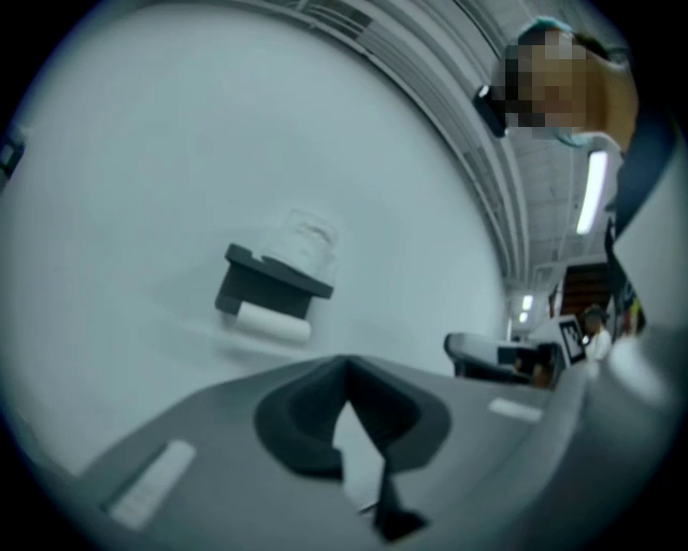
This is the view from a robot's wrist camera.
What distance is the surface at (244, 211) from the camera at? ~26.6 centimetres
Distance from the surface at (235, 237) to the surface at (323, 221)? ~16.3 centimetres
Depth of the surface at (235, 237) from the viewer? ~25.7 centimetres
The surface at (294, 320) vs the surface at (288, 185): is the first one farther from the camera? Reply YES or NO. NO
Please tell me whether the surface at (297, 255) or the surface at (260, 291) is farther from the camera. the surface at (260, 291)
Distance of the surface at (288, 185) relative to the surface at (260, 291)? ~23.0 centimetres
